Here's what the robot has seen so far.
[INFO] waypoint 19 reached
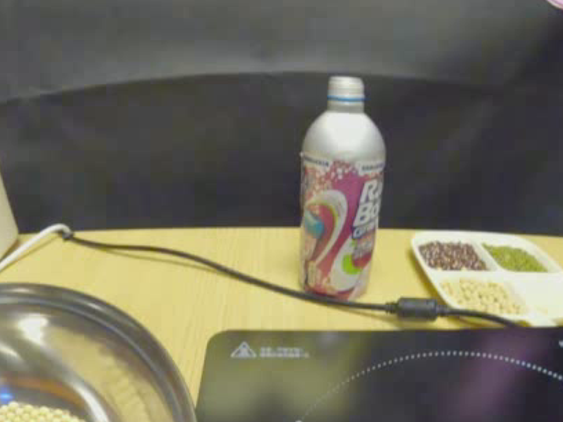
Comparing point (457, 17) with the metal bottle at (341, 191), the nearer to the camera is the metal bottle at (341, 191).
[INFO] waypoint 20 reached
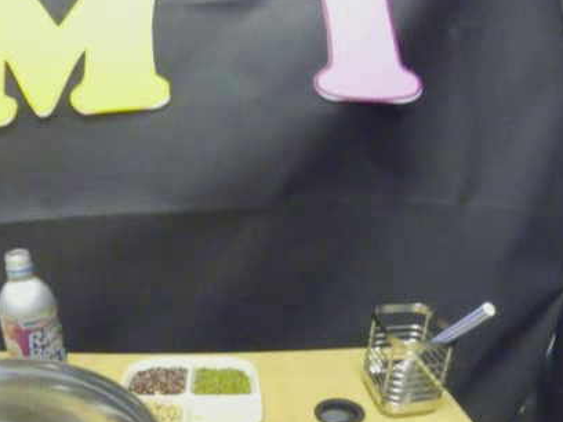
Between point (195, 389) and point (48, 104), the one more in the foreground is point (195, 389).
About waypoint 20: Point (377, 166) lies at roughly 68.7 cm from the camera.
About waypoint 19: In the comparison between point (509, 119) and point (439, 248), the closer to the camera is point (439, 248).
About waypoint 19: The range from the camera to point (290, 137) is 59.3 cm.
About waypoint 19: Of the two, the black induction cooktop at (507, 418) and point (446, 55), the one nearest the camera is the black induction cooktop at (507, 418).
